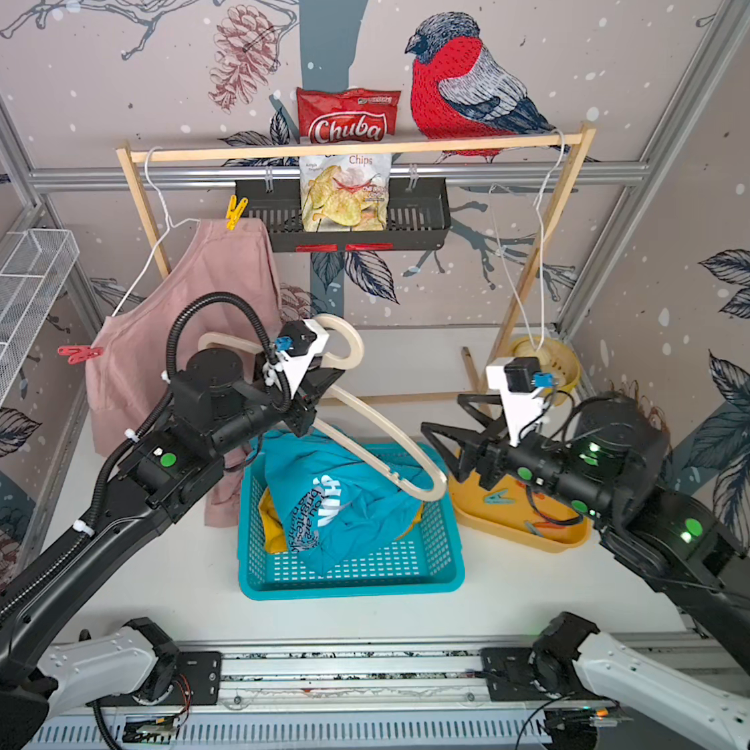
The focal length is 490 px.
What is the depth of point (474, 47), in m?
0.817
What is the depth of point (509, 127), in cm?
91.6
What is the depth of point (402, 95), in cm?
86.4
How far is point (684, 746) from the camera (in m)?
0.704
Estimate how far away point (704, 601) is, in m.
0.418
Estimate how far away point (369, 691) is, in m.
0.741
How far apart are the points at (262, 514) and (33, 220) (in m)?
0.711
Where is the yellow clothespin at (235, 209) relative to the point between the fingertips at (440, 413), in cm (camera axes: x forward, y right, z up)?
16.4, -28.6, 31.4
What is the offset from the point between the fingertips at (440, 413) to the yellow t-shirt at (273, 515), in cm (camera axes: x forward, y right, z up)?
24.3, -23.2, -20.3
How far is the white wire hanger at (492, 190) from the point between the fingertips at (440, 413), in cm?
63.0
